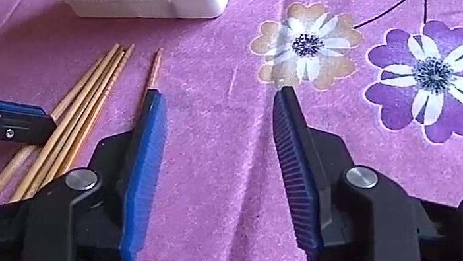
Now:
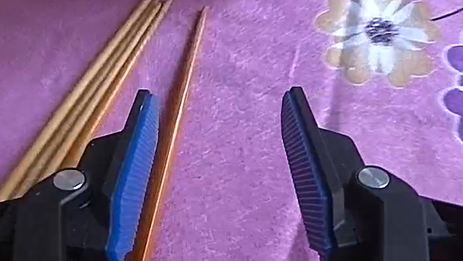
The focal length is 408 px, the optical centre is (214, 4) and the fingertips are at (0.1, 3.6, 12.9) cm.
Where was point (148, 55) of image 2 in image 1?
[116, 94]
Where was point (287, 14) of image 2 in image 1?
[227, 44]
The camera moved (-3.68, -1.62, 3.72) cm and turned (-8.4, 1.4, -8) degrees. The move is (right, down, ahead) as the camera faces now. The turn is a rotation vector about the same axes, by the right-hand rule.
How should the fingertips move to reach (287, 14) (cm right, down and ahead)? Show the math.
In image 1: (227, 44)
Lens distortion: small
With the camera's turn undone = (227, 44) rotated by (8.4, -1.4, 8) degrees = (216, -15)
Shift in x = 216 - 287 = -71 px
Pixels from centre = 216 - 214 = 2 px
Depth = (focal length * move right - pixels from centre * move ahead) / shift = (408 * (-3.68) - 2 * 3.72) / (-71) = (-1501.44 - 7.44) / (-71) = -1508.88 / (-71) = 21.3 cm
Right of the camera = (x - centre x) * depth / focal length = (287 - 214) * 21.3 / 408 = 3.8 cm
Down from the camera = (y - centre y) * depth / focal length = (14 - 4) * 21.3 / 408 = 0.5 cm
Offset = (right, down, depth) - fingertips = (3.8, 0.5, 21.3) - (0.1, 3.6, 12.9) = (3.7, -3.1, 8.4) cm
Is that point where the fingertips would close? no
